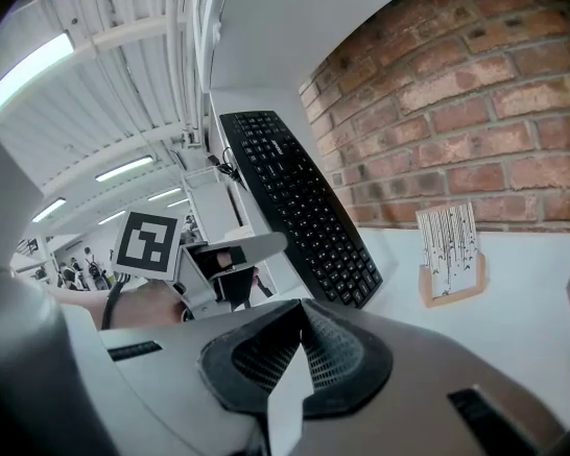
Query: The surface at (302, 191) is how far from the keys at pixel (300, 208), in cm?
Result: 3.6
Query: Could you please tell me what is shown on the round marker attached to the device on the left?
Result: The marker is square, not round; it shows a black-and-white pattern.
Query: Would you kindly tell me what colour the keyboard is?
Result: The keyboard is black.
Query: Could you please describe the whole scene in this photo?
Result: A hand-held gripper with a square black-and-white marker is seen from a wrist-mounted or hand-held camera, beside a white surface next to a brick wall. A keyboard lies on the surface, along with a small card-like item with thin vertical lines in a tan holder. In the background is a large room with a white ribbed ceiling and long strip lights.
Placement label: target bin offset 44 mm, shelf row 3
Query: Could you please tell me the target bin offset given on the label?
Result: 44 mm
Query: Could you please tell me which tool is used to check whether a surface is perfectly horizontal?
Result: A spirit level
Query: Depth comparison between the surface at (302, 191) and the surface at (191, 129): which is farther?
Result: surface at (191, 129)
